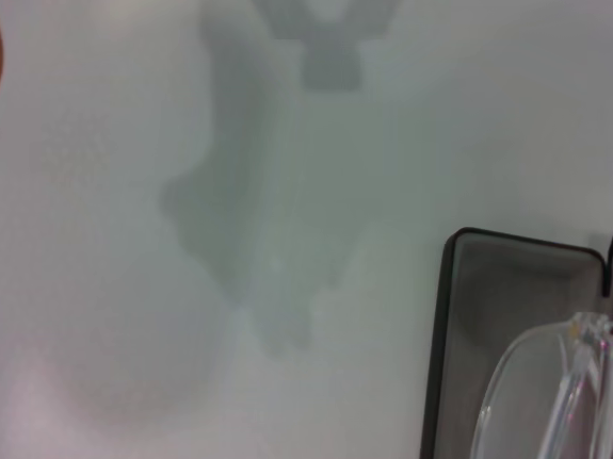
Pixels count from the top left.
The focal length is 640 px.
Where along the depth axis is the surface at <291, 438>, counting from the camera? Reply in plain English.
The photo places the surface at <291, 438> at a depth of 10.5 in.
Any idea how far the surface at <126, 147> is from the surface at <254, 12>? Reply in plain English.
Going straight from the surface at <126, 147> to the surface at <254, 12> covers 3.5 in.
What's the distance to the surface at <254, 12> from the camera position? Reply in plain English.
The surface at <254, 12> has a depth from the camera of 12.0 in.
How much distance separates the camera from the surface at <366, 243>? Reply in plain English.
The surface at <366, 243> appears at a camera distance of 11.2 in.
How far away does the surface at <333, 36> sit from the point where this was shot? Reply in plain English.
Looking through the camera, the surface at <333, 36> is about 12.1 in away.
